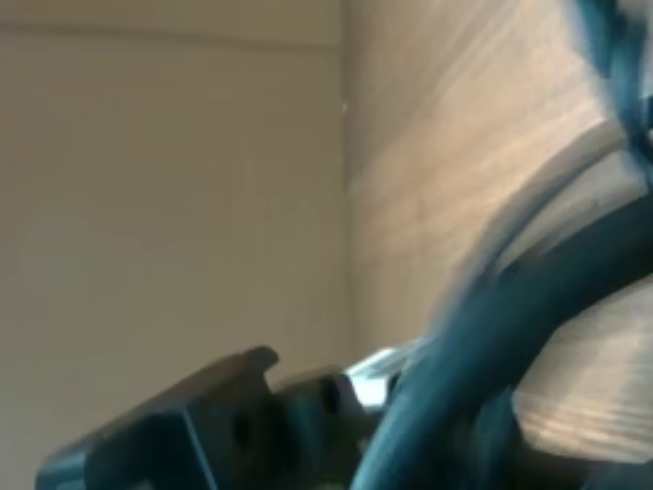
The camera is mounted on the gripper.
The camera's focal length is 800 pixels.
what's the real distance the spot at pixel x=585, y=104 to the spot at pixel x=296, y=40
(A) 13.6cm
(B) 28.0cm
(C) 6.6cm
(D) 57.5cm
D
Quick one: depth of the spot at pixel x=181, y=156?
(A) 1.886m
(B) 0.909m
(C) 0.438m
B
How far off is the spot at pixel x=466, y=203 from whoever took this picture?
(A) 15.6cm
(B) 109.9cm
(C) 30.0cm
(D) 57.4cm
D
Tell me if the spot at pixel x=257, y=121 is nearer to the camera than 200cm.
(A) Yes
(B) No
A
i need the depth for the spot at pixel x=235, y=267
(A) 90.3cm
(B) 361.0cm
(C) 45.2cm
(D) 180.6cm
A
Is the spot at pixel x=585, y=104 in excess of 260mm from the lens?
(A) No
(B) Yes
B
